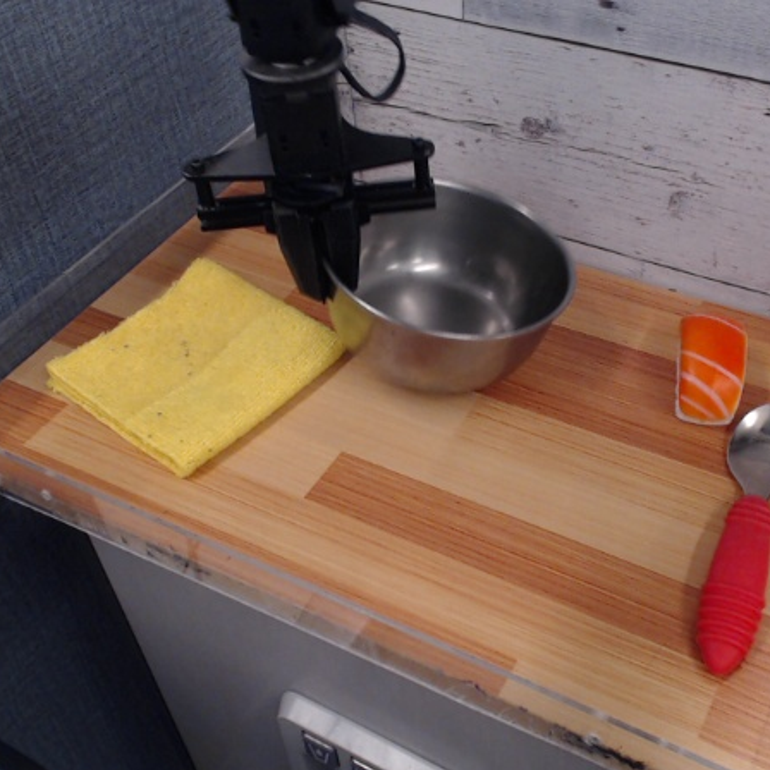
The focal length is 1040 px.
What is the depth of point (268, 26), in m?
0.383
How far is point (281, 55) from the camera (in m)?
0.390
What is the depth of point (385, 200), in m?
0.449
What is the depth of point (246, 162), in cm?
43.2
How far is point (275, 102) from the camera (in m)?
0.402
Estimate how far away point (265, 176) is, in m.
0.426
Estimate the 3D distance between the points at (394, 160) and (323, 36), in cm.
5.9
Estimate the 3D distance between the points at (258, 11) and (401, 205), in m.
0.103
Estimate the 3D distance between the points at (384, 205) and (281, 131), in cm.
5.8
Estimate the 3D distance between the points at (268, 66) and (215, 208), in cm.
7.2
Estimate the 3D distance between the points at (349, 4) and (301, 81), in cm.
3.6
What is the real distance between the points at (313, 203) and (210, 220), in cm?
4.4
